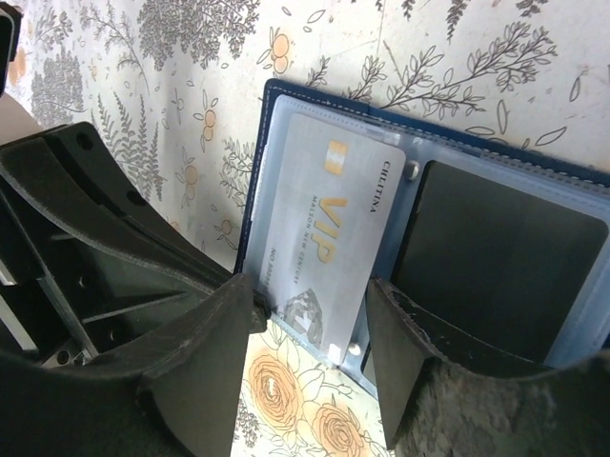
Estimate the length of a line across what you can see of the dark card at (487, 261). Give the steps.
True size ≈ 5.0 cm
Endpoints: (406, 232), (577, 294)
Size in pixels = √((577 - 406)² + (294 - 232)²) = 182 px
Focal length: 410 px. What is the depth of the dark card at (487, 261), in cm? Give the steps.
Distance from the camera = focal length · true size / size in pixels = 410 · 5.0 / 182 = 11.3 cm
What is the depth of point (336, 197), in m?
0.150
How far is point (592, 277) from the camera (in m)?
0.099
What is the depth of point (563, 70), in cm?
10.9
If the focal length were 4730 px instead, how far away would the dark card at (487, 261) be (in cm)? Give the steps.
Distance from the camera = focal length · true size / size in pixels = 4730 · 5.0 / 182 = 129.9 cm
